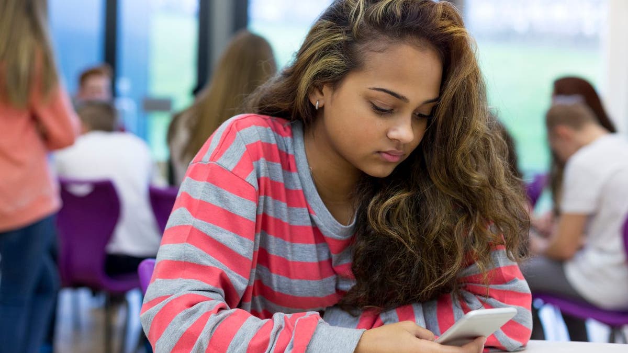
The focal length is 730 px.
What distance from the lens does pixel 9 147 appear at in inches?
97.4

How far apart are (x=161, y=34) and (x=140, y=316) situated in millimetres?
5732

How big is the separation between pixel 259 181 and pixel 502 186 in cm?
45

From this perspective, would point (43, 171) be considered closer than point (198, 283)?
No

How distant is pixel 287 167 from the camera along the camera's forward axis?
129 cm

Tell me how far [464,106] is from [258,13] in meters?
5.50

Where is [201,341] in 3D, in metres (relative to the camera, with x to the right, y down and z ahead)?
(-0.16, 0.24, 1.05)

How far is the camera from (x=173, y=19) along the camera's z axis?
21.4 feet

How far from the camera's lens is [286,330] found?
1.07m

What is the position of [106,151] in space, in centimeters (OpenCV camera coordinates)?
(-93, -11, 326)

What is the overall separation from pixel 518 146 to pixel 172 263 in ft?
7.28

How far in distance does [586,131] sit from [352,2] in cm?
189

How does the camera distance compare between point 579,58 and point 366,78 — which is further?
point 579,58

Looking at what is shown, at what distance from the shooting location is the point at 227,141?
4.00ft

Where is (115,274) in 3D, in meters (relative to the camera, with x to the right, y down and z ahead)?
(-0.84, 0.42, 3.10)

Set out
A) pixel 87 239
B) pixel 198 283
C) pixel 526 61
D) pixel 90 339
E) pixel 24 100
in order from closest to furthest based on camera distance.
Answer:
pixel 198 283 → pixel 24 100 → pixel 87 239 → pixel 90 339 → pixel 526 61

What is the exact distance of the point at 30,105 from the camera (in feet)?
8.25

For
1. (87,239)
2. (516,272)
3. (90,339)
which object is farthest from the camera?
(90,339)

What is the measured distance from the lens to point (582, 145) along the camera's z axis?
2885 mm

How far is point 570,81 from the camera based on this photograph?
3.23 m

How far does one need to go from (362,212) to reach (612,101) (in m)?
5.03

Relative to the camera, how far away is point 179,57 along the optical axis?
6570 mm

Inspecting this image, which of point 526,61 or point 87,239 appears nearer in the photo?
point 87,239
